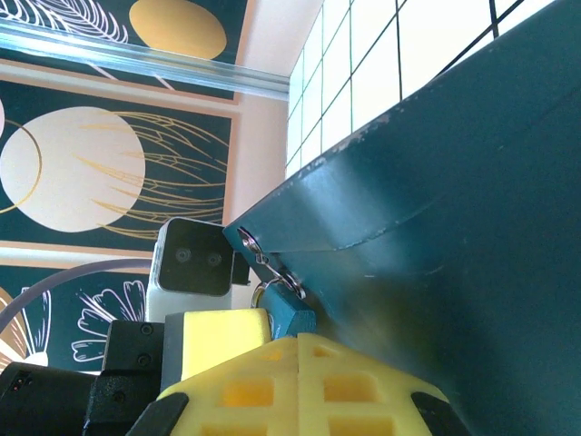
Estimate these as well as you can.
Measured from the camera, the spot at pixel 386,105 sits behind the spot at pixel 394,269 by 27 cm.
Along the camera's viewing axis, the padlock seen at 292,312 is 11 cm out.
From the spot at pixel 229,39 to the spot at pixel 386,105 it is 49 cm.
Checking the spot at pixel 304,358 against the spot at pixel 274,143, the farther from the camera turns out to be the spot at pixel 274,143.
